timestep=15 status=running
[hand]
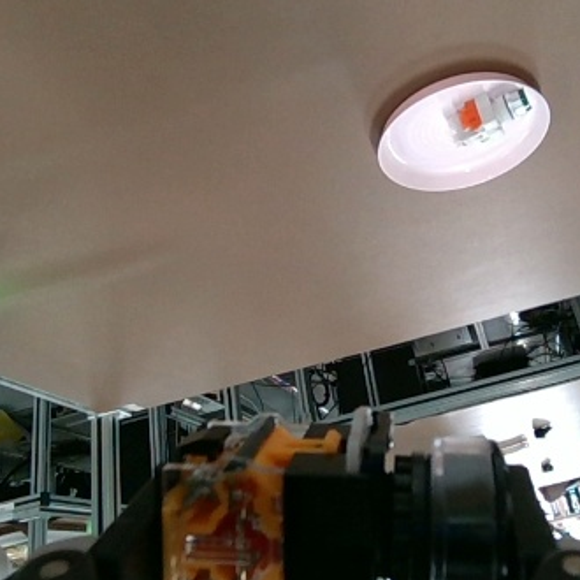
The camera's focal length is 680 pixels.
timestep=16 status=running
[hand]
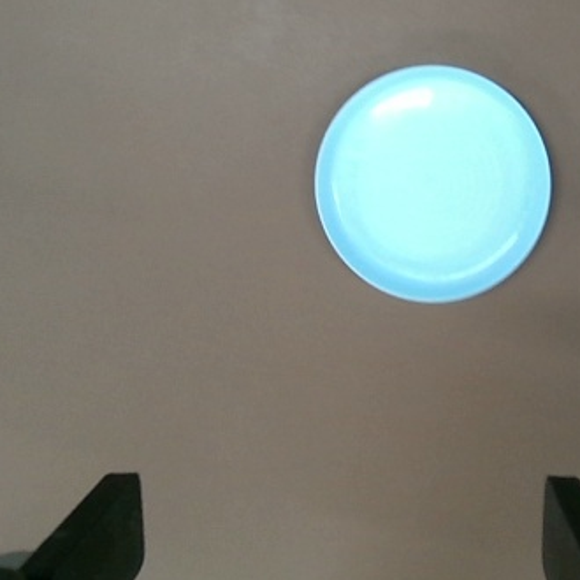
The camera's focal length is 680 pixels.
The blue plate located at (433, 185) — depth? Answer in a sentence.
In this image, the depth of the blue plate located at (433, 185) is roughly 54.7 cm.
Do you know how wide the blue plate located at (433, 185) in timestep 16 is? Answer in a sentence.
The true width of the blue plate located at (433, 185) in timestep 16 is 18.7 cm.
